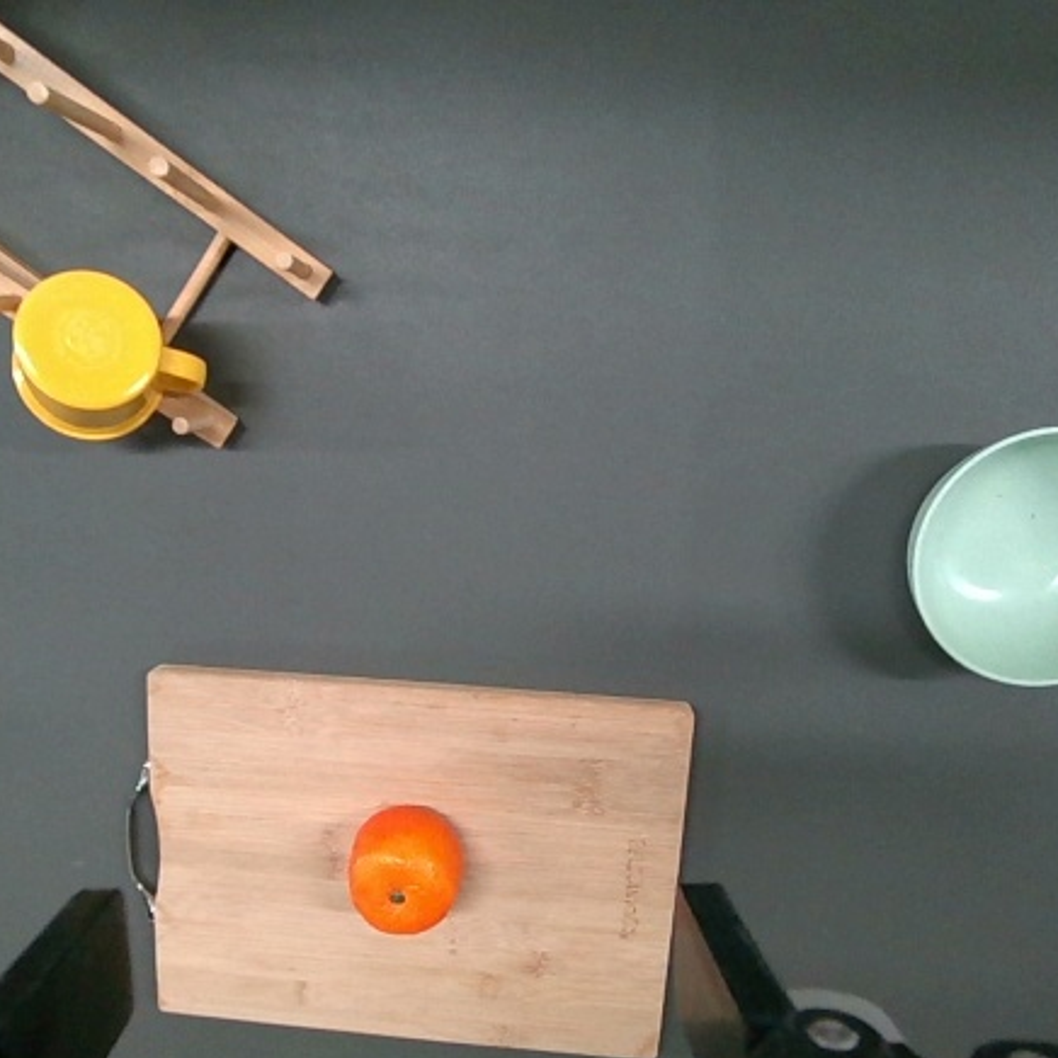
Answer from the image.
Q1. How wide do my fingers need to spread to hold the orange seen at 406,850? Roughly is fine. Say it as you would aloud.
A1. six centimetres

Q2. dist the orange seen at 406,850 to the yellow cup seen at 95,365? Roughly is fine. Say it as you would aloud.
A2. thirty centimetres

